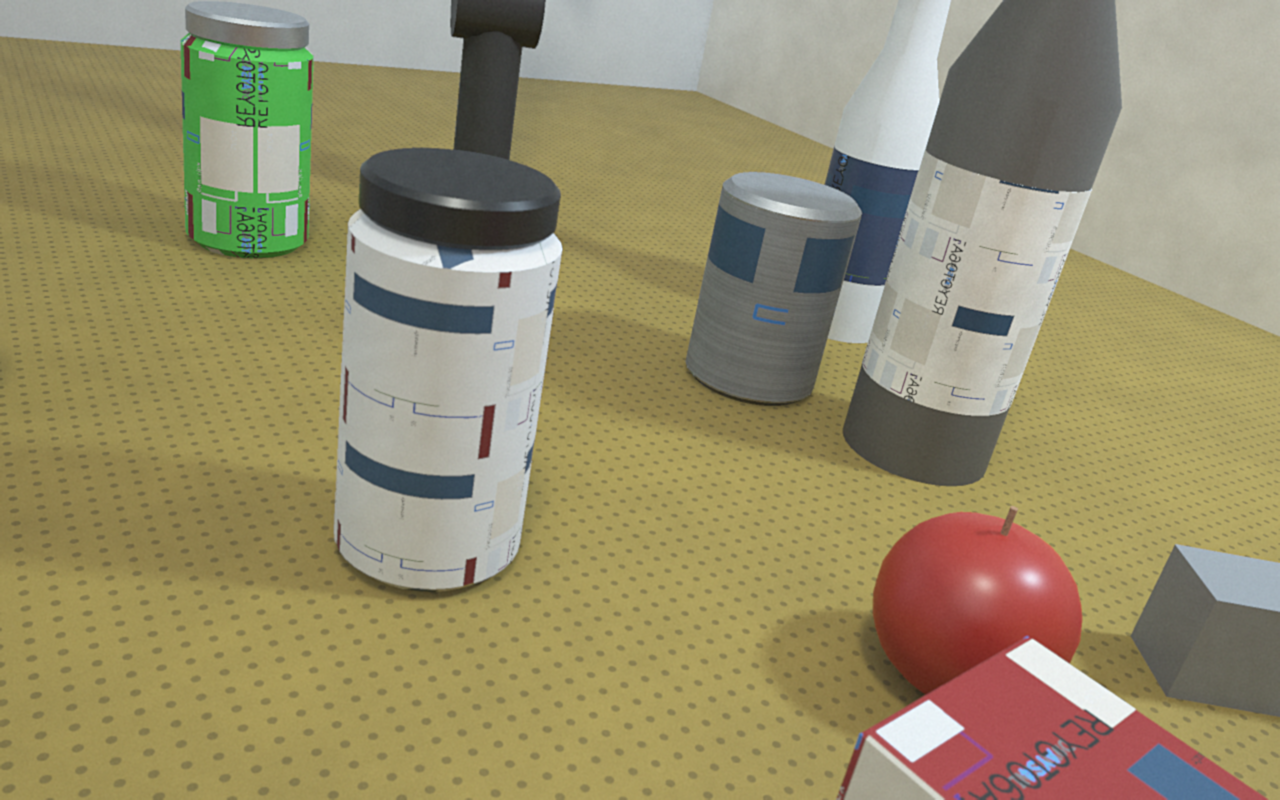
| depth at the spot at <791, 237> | 49.9 cm. |
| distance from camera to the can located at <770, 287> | 51.1 cm. |
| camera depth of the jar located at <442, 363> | 31.1 cm. |
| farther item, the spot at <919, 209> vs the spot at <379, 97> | The spot at <379, 97>. |
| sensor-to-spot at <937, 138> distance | 45.4 cm. |
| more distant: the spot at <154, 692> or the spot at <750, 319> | The spot at <750, 319>. |
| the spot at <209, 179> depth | 57.9 cm. |
